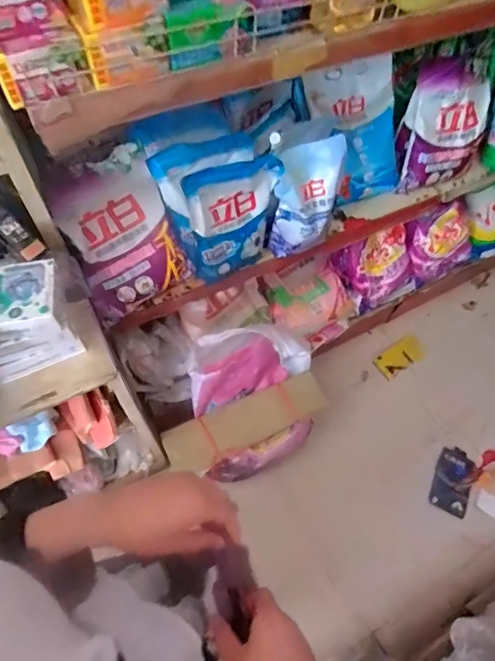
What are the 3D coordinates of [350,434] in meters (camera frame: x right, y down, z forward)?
(0.359, 0.363, 1.550)

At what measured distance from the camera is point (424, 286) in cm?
142.4

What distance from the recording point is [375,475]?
1.477 m

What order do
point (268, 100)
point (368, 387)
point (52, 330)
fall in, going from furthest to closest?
point (368, 387) > point (268, 100) > point (52, 330)

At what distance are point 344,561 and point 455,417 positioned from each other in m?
0.581

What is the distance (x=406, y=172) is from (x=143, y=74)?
2.354 ft

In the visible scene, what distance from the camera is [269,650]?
0.341 meters

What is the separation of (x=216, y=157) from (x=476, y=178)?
720 mm

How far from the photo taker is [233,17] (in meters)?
0.595

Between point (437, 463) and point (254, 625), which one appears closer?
point (254, 625)

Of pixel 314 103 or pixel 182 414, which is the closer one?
pixel 314 103

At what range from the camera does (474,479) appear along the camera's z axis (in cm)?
131.8

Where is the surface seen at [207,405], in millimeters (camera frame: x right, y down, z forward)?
(-109, 204, 1214)

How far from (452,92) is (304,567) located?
4.405ft

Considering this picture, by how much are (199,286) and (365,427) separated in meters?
0.875

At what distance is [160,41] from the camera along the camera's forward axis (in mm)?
576

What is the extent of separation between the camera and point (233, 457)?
1.181m

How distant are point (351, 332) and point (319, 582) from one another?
0.777 meters

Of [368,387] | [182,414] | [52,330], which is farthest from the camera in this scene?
[368,387]

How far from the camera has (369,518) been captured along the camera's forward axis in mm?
1413

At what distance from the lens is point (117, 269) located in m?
0.905

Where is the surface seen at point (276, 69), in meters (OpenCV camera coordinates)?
(0.043, -0.382, 0.652)

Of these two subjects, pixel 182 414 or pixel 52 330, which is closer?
pixel 52 330
